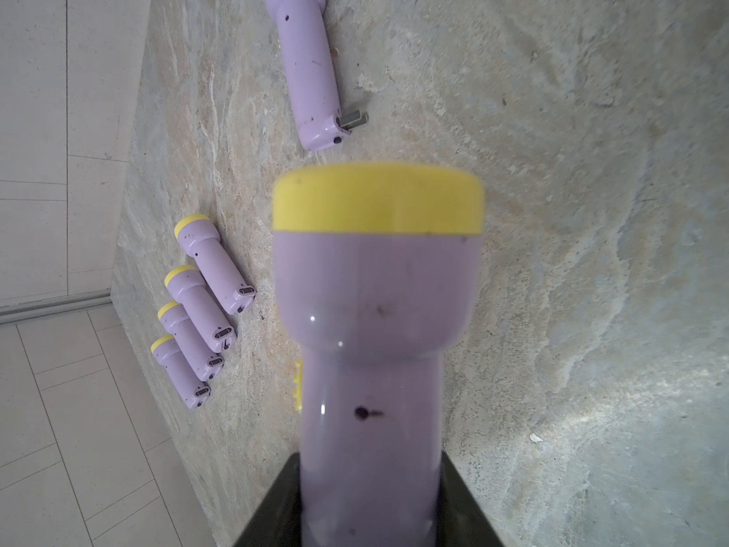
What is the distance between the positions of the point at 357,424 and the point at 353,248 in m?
0.035

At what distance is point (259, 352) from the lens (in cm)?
39.7

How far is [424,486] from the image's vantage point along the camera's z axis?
0.068 metres

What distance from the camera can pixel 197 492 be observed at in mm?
637

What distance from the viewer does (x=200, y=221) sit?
381 mm

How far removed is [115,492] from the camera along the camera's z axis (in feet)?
2.071

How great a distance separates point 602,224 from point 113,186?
2.369 ft

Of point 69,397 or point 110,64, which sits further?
point 69,397

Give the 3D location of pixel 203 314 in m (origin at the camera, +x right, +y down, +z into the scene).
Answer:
(-0.216, 0.052, 0.406)

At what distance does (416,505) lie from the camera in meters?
0.067

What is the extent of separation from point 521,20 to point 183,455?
2.766 ft

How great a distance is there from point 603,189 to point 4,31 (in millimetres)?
618

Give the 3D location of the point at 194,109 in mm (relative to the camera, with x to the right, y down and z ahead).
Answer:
(-214, -191, 394)

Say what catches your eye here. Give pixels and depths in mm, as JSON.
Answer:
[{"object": "sixth flashlight", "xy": [375, 331], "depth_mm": 60}]

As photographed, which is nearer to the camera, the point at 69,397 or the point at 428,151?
the point at 428,151

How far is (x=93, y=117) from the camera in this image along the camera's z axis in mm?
474

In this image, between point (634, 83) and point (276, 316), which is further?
point (276, 316)

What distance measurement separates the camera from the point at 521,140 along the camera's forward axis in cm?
18.5
